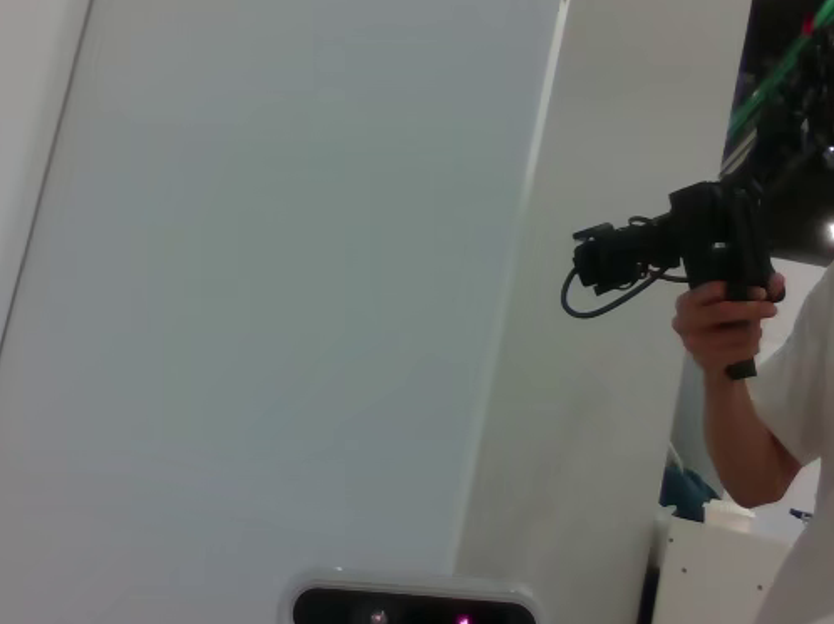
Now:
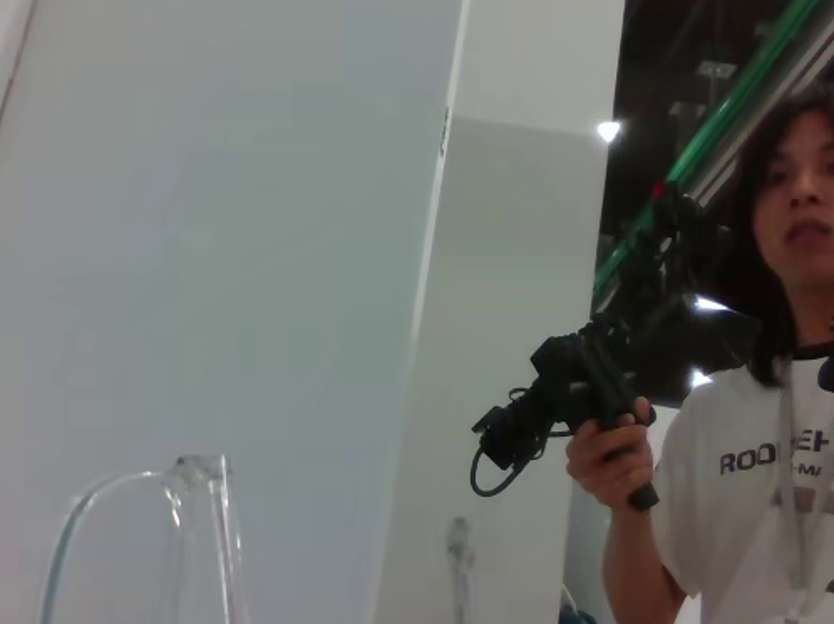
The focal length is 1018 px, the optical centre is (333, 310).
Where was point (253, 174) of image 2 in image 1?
[360, 27]
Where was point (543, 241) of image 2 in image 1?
[674, 88]
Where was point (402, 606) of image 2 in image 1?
[504, 457]
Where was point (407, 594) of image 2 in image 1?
[510, 446]
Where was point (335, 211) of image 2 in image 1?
[446, 68]
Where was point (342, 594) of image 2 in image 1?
[439, 462]
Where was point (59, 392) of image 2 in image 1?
[162, 253]
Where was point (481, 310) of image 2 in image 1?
[602, 162]
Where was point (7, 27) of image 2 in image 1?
out of view
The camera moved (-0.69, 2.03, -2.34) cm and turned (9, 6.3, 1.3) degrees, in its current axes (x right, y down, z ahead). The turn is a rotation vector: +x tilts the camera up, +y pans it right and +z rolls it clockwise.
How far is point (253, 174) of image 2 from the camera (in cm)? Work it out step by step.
Same point in image 1: (360, 27)
Lens distortion: small
Without the rotation = (360, 27) rotated by (-9, -6.3, -1.3) degrees = (244, 194)
Disparity in y = 194 − 174 = 20 px
Pixels from centre = 194 − 310 = -116 px
Depth = (focal length × move down − pixels from centre × move ahead) / disparity = (1018 × 2.03 − (-116) × (-2.34)) / 20 = (2066.54 − 271.44) / 20 = 1795.1 / 20 = 89.8 cm
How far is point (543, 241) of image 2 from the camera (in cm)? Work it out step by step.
Same point in image 1: (674, 88)
Lens distortion: small
Without the rotation = (674, 88) rotated by (-9, -6.3, -1.3) degrees = (544, 249)
Disparity in y = 249 − 241 = 8 px, too small to triangulate
Estimated depth ≈ 201.7 cm
